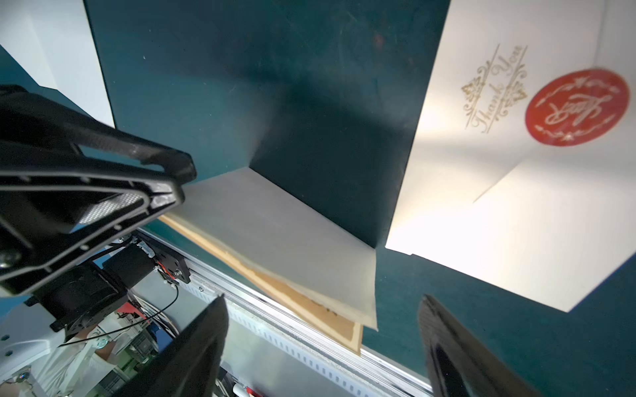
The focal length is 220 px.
Distance between end-effector fingertips and the red wax seal at [577, 108]?
13.6 centimeters
